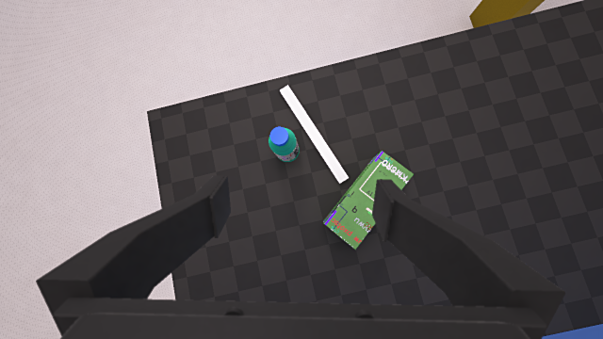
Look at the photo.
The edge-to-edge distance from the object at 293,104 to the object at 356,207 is 1.4 cm.
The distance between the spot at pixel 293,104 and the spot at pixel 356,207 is 25.3 cm.
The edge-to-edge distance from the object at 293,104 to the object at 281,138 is 2.9 cm.
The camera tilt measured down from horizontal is 81°.
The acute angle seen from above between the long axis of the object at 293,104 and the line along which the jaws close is 57°.
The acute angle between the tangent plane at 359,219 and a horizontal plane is 0°.
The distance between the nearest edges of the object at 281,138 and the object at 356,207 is 12.4 cm.
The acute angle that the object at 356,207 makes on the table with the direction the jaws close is 52°.
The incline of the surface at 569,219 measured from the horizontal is 0°.
